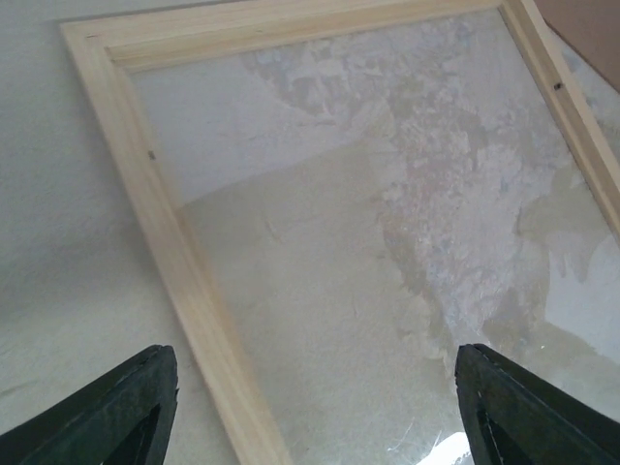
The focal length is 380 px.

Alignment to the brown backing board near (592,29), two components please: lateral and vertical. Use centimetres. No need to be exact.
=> Roughly 26 centimetres to the right and 9 centimetres up.
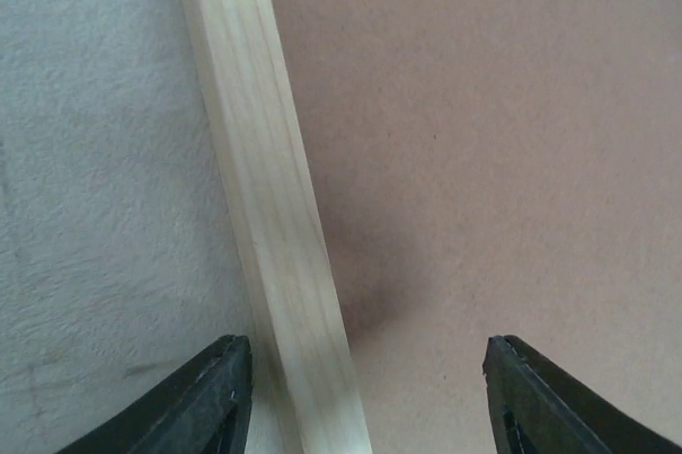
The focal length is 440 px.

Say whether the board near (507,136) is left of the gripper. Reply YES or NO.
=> NO.
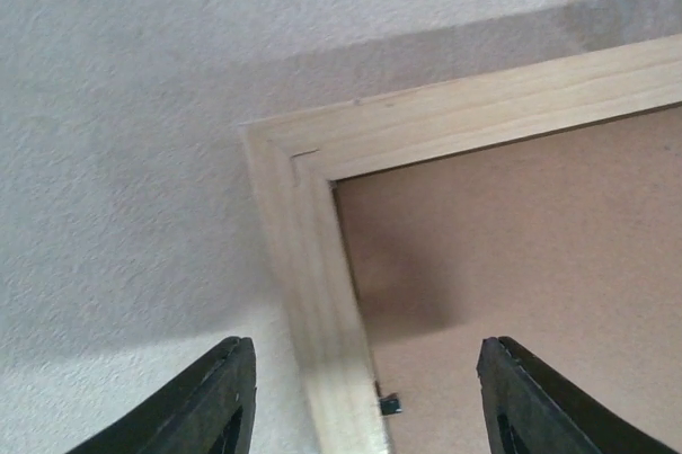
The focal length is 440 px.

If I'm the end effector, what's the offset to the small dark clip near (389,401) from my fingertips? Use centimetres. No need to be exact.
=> The fingertips need to go 1 centimetre to the right, 2 centimetres down and 1 centimetre forward.
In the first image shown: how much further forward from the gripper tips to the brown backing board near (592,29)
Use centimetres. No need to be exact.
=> Close to 33 centimetres.
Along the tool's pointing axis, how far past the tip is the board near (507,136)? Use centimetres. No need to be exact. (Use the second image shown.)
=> 7 centimetres forward.
